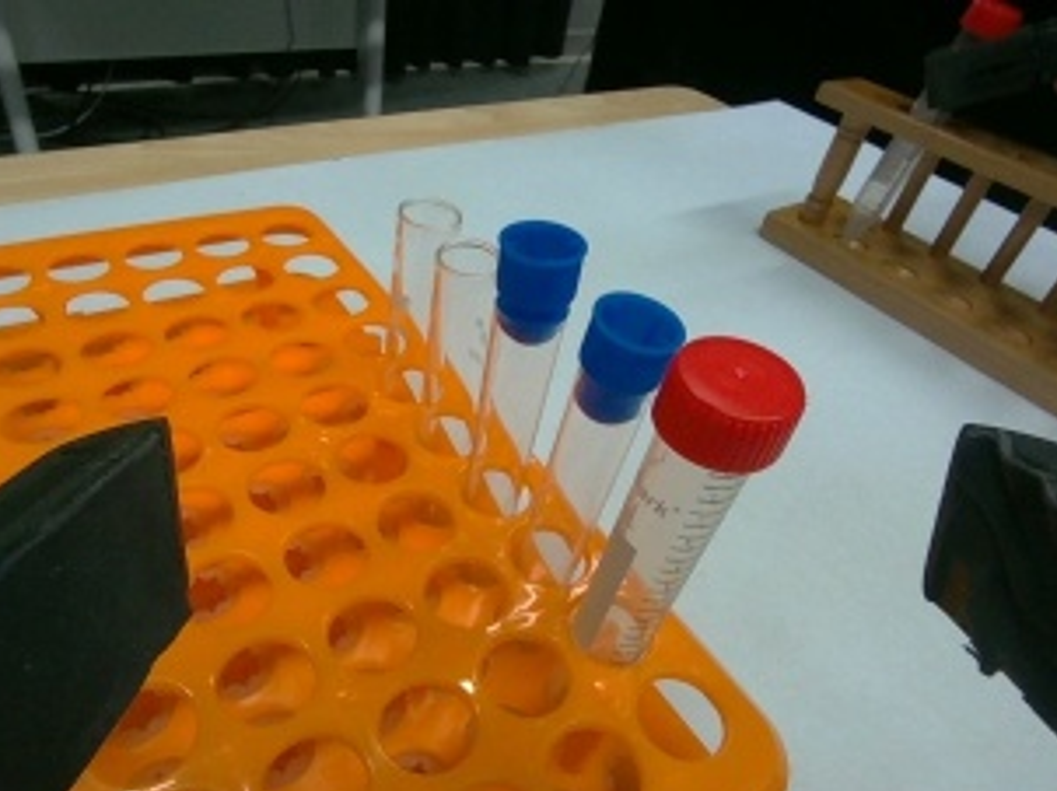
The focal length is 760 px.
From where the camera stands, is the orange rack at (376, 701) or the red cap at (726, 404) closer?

The red cap

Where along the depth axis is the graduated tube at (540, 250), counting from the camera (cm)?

14.0 cm

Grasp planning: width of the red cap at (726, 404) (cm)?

1.9 cm

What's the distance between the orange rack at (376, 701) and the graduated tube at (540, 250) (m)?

0.090 m

